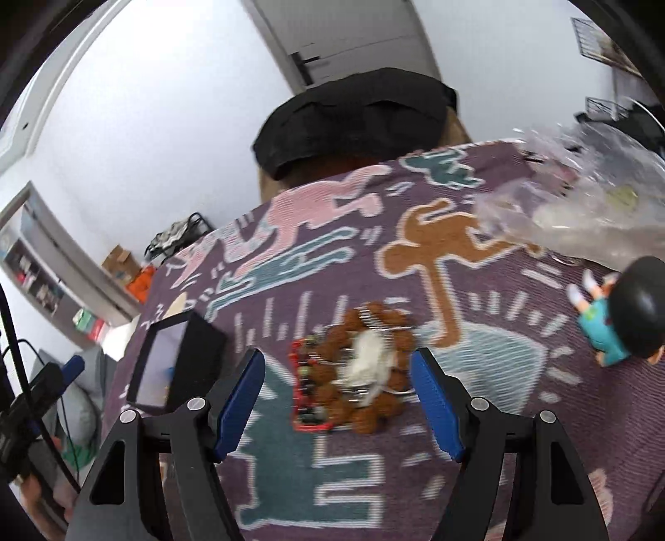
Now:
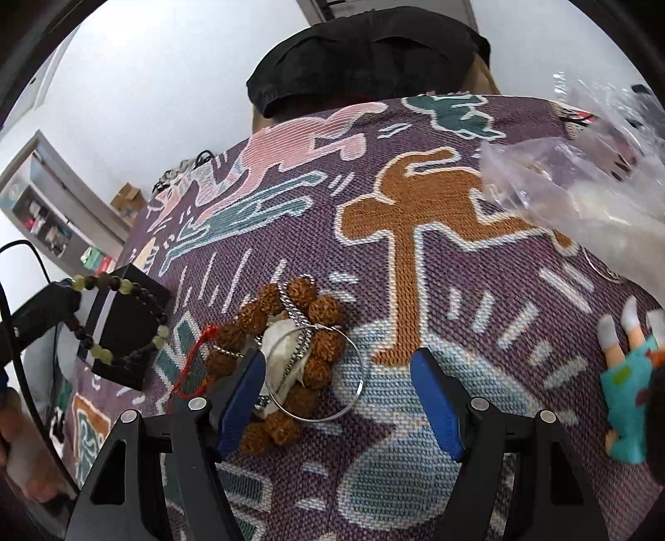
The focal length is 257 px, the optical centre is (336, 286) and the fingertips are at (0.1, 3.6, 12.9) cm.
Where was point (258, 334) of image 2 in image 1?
[344, 346]
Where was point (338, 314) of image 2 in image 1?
[406, 320]
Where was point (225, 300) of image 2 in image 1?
[296, 333]
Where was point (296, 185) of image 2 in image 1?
[332, 239]
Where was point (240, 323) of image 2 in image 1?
[326, 342]
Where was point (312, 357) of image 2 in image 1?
[399, 349]
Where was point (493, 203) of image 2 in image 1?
[484, 234]
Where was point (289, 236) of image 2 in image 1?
[342, 278]
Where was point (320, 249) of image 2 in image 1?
[372, 284]
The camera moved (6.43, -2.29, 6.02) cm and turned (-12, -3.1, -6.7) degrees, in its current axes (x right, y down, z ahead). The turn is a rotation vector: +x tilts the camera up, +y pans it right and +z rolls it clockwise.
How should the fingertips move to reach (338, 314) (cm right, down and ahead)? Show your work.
Match in image 1: (406, 320)
Lens distortion: small
Corrected for the turn = (406, 320) rotated by (12, 3.1, 6.7) degrees = (419, 275)
Parallax in x = 419 - 338 = 81 px
Pixels from centre = 419 - 336 = 83 px
Depth = (focal length · move right - pixels from centre · move ahead) / parallax = (257 · 6.43 - 83 · 6.02) / 81 = (1652.51 - 499.66) / 81 = 1152.85 / 81 = 14.2 cm
Right of the camera = (x - centre x) · depth / focal length = (338 - 336) · 14.2 / 257 = 0.1 cm
Down from the camera = (y - centre y) · depth / focal length = (314 - 286) · 14.2 / 257 = 1.5 cm
Offset = (right, down, depth) - fingertips = (0.1, 1.5, 14.2) - (0.1, 3.6, 12.9) = (0.0, -2.1, 1.3) cm
Between the fingers? no
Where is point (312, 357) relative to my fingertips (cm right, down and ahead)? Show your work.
Match in image 1: (399, 349)
Lens distortion: small
Corrected for the turn = (399, 349) rotated by (12, 3.1, 6.7) degrees = (407, 302)
Parallax in x = 407 - 312 = 95 px
Pixels from centre = 407 - 336 = 71 px
Depth = (focal length · move right - pixels from centre · move ahead) / parallax = (257 · 6.43 - 71 · 6.02) / 95 = (1652.51 - 427.42) / 95 = 1225.09 / 95 = 12.9 cm
Right of the camera = (x - centre x) · depth / focal length = (312 - 336) · 12.9 / 257 = -1.2 cm
Down from the camera = (y - centre y) · depth / focal length = (357 - 286) · 12.9 / 257 = 3.6 cm
Offset = (right, down, depth) - fingertips = (-1.2, 3.6, 12.9) - (0.1, 3.6, 12.9) = (-1.3, 0.0, 0.0) cm
Between the fingers? yes
